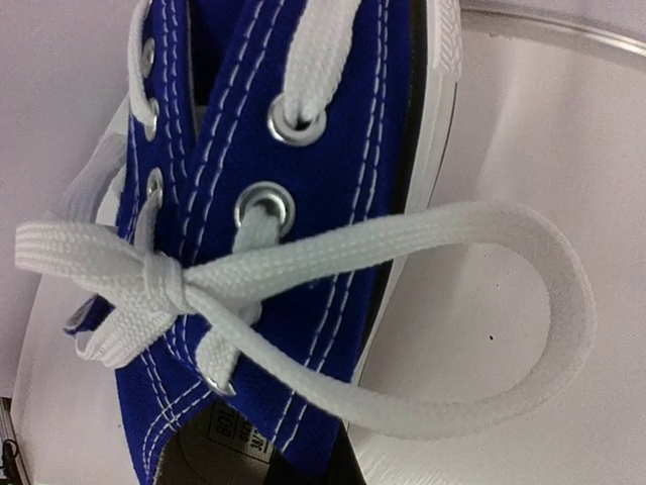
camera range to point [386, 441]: 132 millimeters
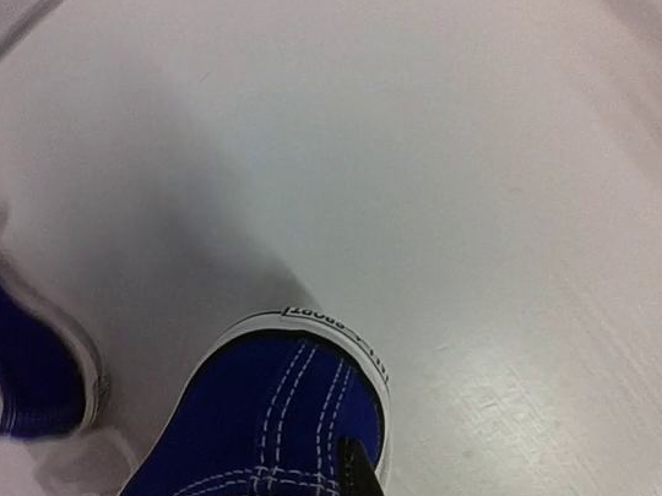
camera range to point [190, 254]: 213 millimeters
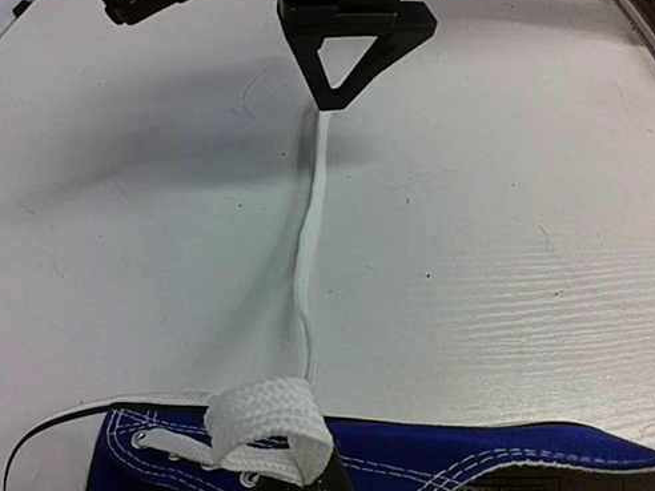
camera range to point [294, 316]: 208 millimeters
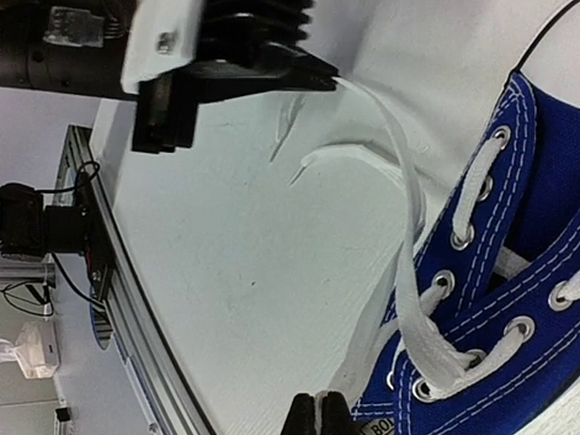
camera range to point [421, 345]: 113 millimeters
